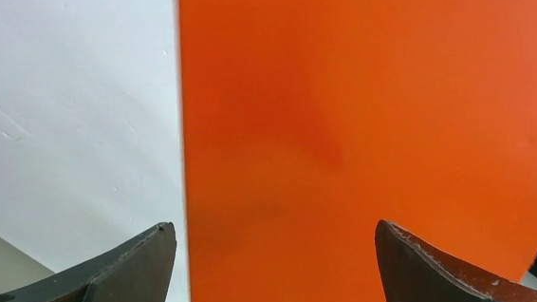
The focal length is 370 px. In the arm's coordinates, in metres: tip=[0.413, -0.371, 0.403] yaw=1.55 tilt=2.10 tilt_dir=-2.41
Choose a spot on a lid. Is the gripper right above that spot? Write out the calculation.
Lid: at (371, 141)
Where the gripper would land: (273, 227)
Gap right in the image ≈ -0.001 m
Gap up in the image ≈ 0.005 m
Image right, in the arm's axes = (cos(yaw), sin(yaw)) = (cos(1.55), sin(1.55)) = (0.021, 1.000)
Image up, in the arm's axes = (-sin(yaw), cos(yaw)) = (-1.000, 0.021)
Move = gap right × image right + gap up × image up = -0.001 × (0.021, 1.000) + 0.005 × (-1.000, 0.021) = (-0.005, -0.001) m
Target = tip + move = (0.413, -0.371) + (-0.005, -0.001) = (0.408, -0.372) m
Distance to move = √((-0.005)² + (-0.001)²) = 0.005 m
Lined up (within 0.02 m)? 0.005 < 0.02, so yes
